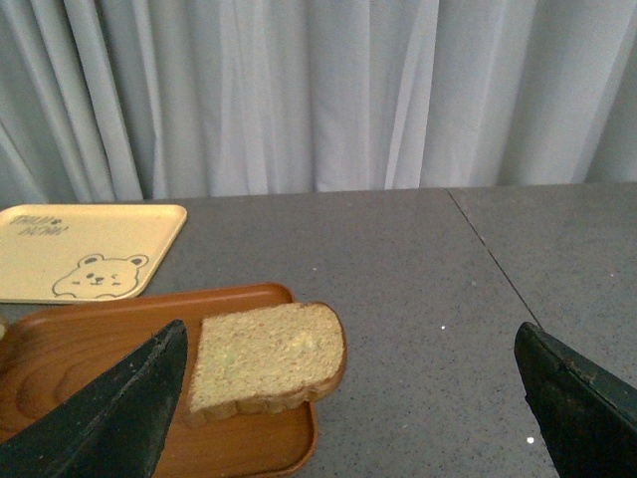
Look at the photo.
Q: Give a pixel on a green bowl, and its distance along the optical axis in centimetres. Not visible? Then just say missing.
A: missing
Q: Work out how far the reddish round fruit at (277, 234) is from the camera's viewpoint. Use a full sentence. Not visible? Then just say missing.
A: missing
Q: Which is farther away in this picture, pixel (553, 203) or pixel (446, 259)? Use a full sentence.
A: Comparing pixel (446, 259) and pixel (553, 203), the more distant object is pixel (553, 203).
Q: tabletop visible?
A: Yes
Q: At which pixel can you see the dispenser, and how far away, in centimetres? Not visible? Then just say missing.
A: missing
Q: Need depth of pixel (474, 174) from the camera. Use a full sentence.
A: Pixel (474, 174) lies at roughly 70.2 centimeters from the camera.
